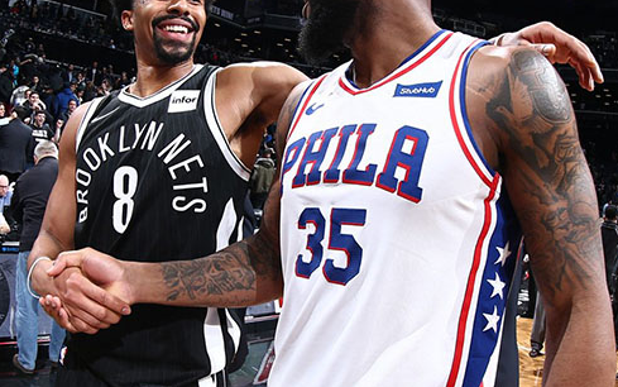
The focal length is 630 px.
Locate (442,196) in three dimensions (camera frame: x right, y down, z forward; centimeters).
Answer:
(23, 1, 110)

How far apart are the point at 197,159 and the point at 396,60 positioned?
2.45 ft

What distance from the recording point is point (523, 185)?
109 cm

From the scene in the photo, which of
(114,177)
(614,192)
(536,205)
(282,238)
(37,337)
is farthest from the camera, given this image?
(614,192)

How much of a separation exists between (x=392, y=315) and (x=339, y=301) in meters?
0.11

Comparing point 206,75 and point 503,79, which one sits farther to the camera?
point 206,75

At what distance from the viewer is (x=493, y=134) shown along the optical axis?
43.6 inches

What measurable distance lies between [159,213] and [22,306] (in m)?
3.53

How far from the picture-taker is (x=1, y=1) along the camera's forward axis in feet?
75.5

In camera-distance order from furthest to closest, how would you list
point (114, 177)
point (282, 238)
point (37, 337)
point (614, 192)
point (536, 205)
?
point (614, 192) > point (37, 337) > point (114, 177) > point (282, 238) > point (536, 205)

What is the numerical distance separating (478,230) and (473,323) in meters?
0.16

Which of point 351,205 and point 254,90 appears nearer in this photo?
point 351,205

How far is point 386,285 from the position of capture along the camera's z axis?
1.12 m

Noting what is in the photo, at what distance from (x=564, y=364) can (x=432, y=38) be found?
0.70 metres

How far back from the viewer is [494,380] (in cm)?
123

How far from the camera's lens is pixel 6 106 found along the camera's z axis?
388 inches

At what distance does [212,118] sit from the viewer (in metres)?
1.92

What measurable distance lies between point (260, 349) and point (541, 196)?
18.4ft

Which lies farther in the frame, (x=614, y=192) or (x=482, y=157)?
(x=614, y=192)

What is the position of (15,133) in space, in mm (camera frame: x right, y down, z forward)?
(-3514, -720, 7540)

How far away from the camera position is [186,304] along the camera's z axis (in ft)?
5.03

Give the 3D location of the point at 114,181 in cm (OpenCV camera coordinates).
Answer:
(-59, -4, 190)

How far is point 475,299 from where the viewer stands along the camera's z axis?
3.68ft
